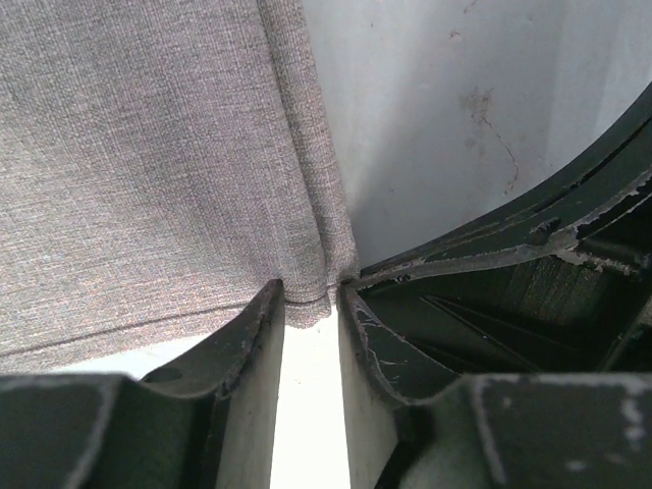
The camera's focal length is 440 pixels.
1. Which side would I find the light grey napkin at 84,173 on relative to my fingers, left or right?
left
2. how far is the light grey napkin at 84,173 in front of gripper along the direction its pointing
21 mm
